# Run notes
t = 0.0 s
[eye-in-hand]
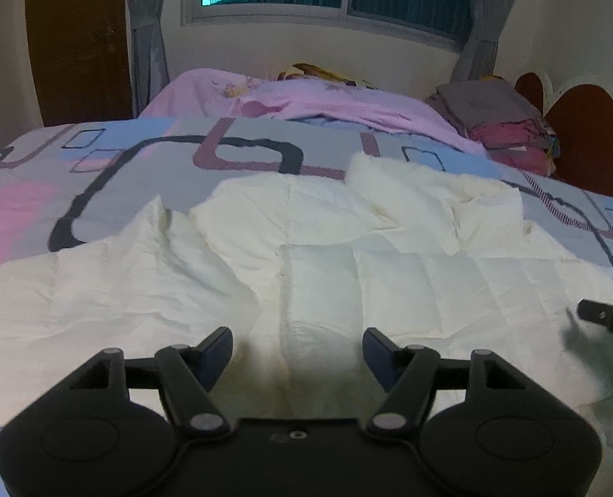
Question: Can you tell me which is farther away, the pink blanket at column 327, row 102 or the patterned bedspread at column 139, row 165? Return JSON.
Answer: {"value": "pink blanket"}

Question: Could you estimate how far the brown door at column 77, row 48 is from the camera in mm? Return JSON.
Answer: {"value_mm": 1155}

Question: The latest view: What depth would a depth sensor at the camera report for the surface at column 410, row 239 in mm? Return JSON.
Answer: {"value_mm": 273}

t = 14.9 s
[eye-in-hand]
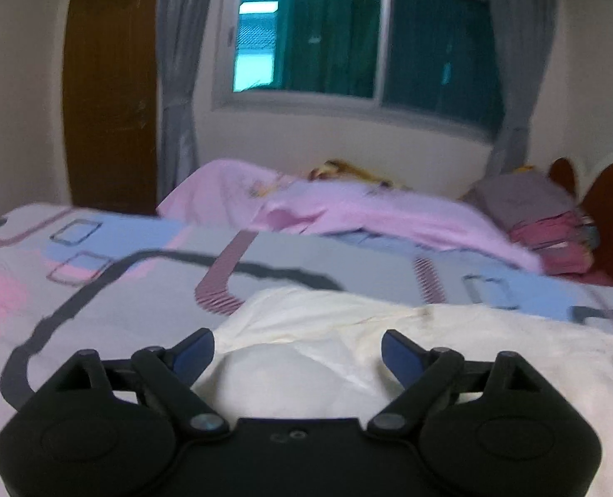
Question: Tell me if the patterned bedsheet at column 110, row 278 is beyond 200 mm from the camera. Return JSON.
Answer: {"value": true}

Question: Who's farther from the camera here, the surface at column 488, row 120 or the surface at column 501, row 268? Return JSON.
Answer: {"value": "surface at column 488, row 120"}

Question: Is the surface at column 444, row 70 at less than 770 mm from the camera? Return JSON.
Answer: {"value": false}

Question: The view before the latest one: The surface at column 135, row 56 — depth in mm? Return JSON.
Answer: {"value_mm": 1210}

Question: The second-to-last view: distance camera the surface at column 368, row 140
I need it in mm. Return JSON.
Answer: {"value_mm": 463}

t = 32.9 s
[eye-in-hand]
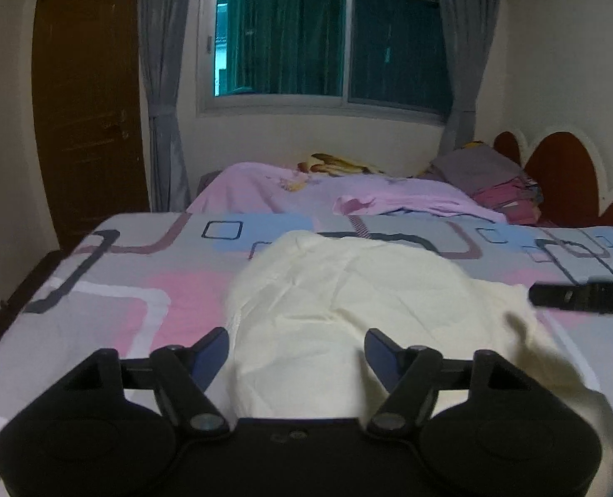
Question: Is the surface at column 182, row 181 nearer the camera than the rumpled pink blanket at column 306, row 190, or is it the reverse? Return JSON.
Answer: {"value": "rumpled pink blanket at column 306, row 190"}

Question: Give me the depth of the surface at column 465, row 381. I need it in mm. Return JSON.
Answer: {"value_mm": 86}

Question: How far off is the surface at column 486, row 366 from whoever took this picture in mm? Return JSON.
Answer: {"value_mm": 80}

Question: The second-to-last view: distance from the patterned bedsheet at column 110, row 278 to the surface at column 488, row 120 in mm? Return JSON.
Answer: {"value_mm": 1888}

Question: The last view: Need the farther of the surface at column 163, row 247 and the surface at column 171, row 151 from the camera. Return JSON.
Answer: {"value": "surface at column 171, row 151"}

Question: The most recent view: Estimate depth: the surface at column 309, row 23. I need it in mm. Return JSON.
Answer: {"value_mm": 1466}

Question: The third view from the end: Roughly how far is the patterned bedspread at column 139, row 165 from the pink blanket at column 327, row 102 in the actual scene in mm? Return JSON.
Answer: {"value_mm": 411}

